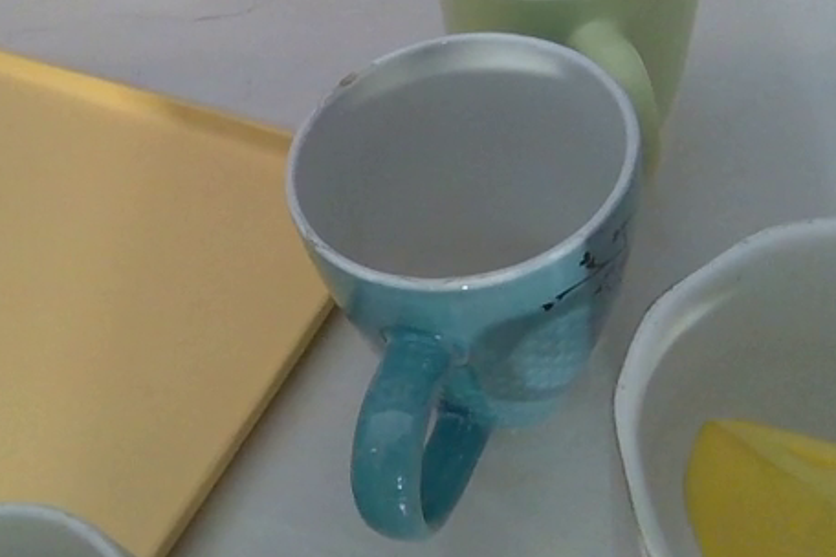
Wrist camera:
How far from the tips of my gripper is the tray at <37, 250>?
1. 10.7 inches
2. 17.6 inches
1. 10.7 inches
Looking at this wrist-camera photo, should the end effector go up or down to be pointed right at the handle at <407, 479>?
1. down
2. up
1. down
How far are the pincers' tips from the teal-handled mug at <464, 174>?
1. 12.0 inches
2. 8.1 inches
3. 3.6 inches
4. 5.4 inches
4. 5.4 inches
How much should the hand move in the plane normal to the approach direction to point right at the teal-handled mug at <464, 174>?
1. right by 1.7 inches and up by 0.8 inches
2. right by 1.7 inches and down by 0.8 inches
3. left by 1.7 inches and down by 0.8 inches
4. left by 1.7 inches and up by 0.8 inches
2. right by 1.7 inches and down by 0.8 inches
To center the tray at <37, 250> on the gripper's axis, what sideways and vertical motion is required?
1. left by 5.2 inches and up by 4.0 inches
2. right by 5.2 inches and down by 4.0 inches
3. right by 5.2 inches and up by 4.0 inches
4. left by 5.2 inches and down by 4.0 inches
4. left by 5.2 inches and down by 4.0 inches
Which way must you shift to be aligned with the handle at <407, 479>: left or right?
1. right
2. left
1. right
